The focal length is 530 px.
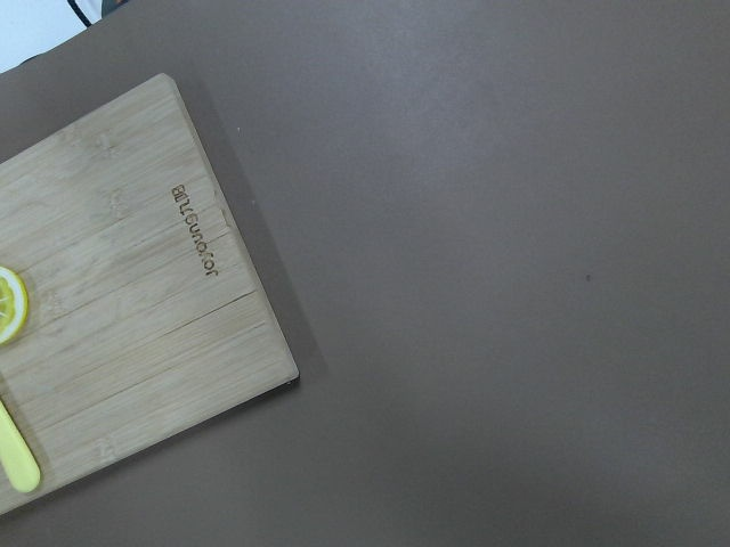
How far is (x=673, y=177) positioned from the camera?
0.33 meters

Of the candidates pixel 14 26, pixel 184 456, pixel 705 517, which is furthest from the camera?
pixel 14 26

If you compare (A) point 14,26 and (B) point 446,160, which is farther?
(A) point 14,26

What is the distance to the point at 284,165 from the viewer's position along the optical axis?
37.8cm

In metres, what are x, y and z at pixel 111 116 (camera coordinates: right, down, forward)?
(-0.187, -0.114, 0.386)

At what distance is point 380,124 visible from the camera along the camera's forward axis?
1.210ft

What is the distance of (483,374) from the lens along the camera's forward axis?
343mm

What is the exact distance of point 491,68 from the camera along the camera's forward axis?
35.9 cm

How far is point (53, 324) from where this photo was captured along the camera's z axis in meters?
0.38

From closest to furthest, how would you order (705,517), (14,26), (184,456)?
(705,517) < (184,456) < (14,26)

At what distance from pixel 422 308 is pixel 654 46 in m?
0.23

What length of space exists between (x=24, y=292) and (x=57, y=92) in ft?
0.52

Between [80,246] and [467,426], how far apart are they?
299 mm

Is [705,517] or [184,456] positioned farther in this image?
[184,456]

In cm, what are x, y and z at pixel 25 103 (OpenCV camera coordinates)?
(-27.1, -13.4, 41.7)

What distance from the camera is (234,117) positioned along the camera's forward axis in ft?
1.27

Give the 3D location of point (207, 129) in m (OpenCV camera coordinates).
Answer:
(-0.118, -0.106, 0.391)

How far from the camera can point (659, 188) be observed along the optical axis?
1.094 ft

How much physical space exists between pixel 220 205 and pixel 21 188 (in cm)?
16.0

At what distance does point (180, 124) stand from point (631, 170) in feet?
1.01

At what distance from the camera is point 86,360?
372 millimetres

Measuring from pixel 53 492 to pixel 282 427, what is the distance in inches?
7.19
